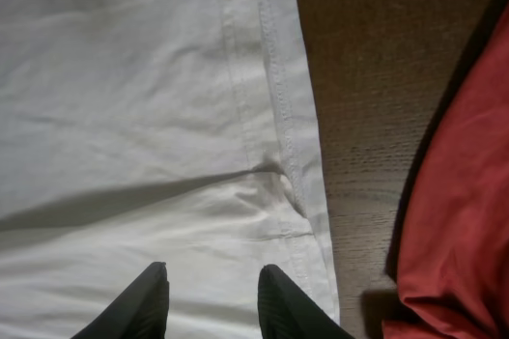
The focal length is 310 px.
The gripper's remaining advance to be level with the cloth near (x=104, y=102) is 12.9 centimetres.
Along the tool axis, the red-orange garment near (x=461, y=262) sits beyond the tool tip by 7.7 centimetres.
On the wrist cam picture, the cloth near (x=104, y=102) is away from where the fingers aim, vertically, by 2.3 centimetres up.
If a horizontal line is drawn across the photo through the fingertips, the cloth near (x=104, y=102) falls above it.
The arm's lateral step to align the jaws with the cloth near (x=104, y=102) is 7.1 centimetres left.
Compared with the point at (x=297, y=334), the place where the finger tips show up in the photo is higher.
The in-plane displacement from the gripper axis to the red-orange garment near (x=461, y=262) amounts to 15.1 centimetres right and 6.2 centimetres down.
